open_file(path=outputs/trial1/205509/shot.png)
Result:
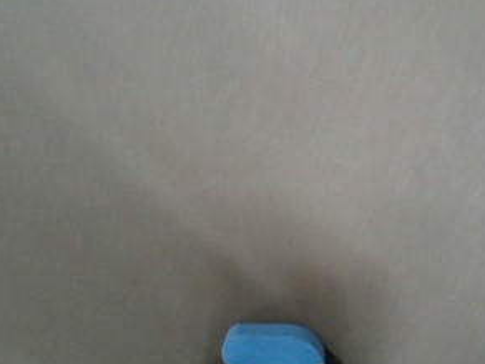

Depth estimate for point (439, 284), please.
Looks like 6 inches.
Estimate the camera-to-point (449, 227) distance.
Roughly 6 inches.
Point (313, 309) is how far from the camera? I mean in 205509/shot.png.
It's roughly 6 inches from the lens.
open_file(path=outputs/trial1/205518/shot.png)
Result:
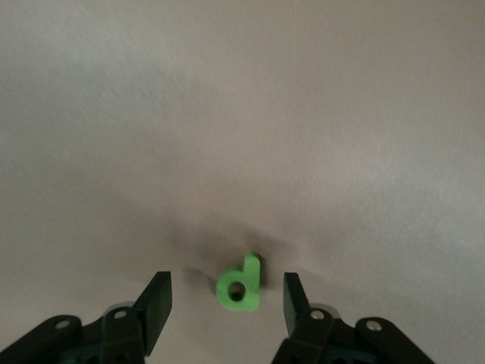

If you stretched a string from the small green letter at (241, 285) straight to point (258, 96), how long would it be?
Straight line: 4 inches.
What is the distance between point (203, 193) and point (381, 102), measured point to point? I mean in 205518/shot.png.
I get 4 inches.
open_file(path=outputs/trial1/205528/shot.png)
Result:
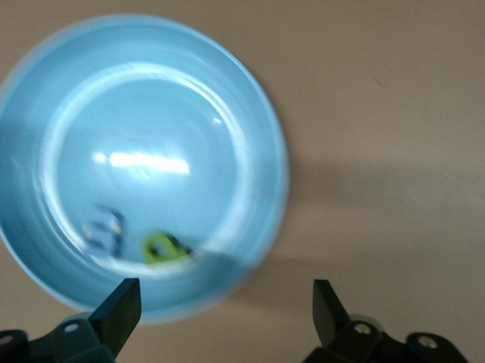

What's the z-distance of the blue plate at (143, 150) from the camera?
The blue plate at (143, 150) sits about 8 inches away.
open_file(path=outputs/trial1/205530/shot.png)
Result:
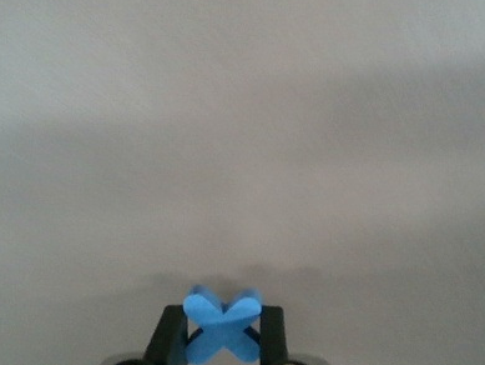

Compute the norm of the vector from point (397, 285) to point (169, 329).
My estimate is 3 inches.
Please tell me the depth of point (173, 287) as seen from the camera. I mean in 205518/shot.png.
7 inches, roughly.
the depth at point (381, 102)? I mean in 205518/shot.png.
Maybe 6 inches.
